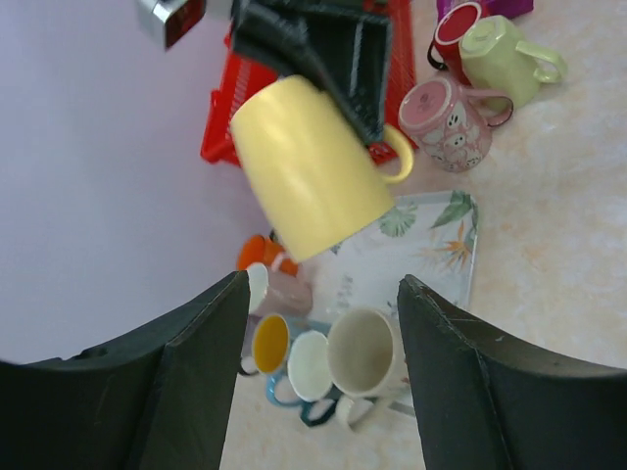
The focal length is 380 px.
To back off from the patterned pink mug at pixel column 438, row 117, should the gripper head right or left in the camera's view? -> Left
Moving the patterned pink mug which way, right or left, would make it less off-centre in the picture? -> Left
